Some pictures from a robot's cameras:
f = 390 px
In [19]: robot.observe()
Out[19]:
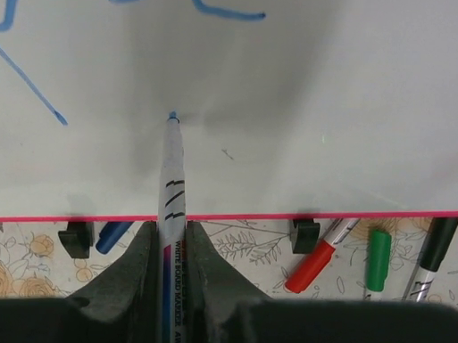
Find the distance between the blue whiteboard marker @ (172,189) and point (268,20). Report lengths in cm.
Roughly 6.7 cm
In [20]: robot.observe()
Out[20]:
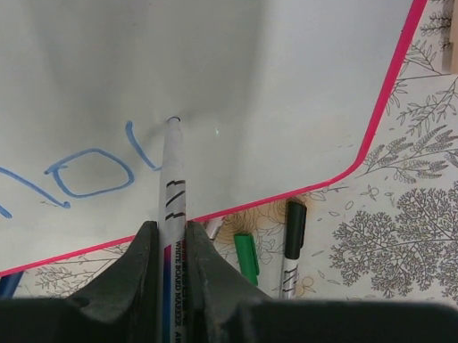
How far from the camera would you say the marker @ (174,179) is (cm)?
Roughly 13.5 cm
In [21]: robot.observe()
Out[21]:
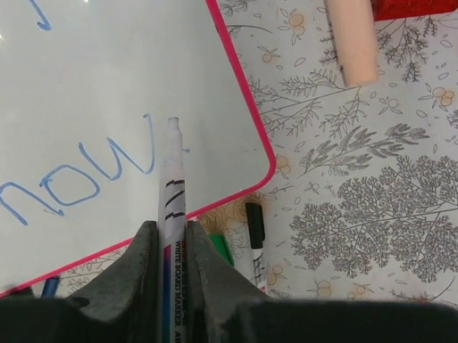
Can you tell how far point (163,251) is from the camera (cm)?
Roughly 12.2 cm
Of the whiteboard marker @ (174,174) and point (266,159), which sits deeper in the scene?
Point (266,159)
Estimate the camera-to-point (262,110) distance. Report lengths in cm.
Roughly 36.5 cm
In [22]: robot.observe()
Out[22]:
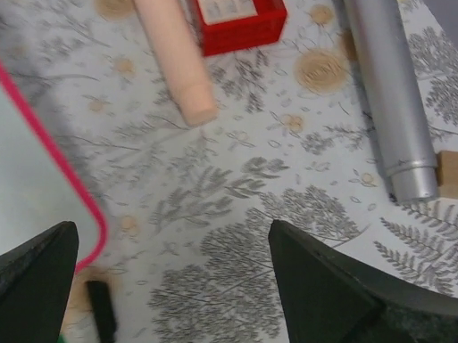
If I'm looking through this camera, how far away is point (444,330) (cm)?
Roughly 5.7 cm
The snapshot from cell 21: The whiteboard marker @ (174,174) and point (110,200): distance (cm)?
Roughly 17.7 cm
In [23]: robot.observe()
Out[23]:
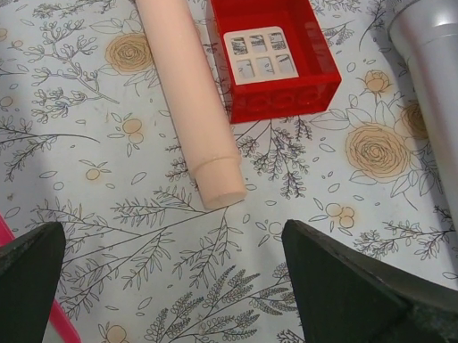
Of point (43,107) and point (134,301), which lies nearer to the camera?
Point (134,301)
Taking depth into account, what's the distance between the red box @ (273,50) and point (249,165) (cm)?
Roughly 9.5 cm
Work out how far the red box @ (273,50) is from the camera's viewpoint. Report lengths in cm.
Roughly 28.8 cm
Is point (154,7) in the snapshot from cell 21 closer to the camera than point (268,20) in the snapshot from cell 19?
No
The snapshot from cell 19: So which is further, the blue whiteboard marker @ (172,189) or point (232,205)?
Point (232,205)
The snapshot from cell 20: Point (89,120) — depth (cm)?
Roughly 15.5 cm
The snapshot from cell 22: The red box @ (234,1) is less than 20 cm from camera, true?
No
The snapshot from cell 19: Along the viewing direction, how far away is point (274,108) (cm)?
Roughly 16.8 cm
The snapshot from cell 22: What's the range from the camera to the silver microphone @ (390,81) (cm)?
Roughly 29.0 cm
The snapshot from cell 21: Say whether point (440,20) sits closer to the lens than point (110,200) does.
No
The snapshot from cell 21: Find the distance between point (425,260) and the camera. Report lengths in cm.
Roughly 34.8 cm
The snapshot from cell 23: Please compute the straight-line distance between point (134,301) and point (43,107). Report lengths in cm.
Roughly 14.8 cm
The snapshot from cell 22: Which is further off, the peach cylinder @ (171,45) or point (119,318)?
The peach cylinder @ (171,45)
